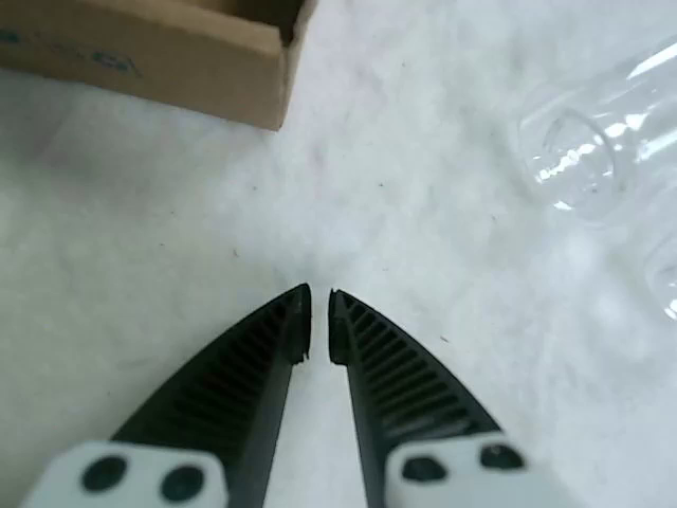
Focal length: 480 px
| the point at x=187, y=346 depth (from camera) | 174 mm |
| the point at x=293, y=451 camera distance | 173 mm |
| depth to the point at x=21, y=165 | 174 mm |
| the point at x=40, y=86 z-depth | 176 mm |
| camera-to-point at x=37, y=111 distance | 176 mm |
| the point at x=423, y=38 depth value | 192 mm |
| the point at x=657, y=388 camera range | 192 mm |
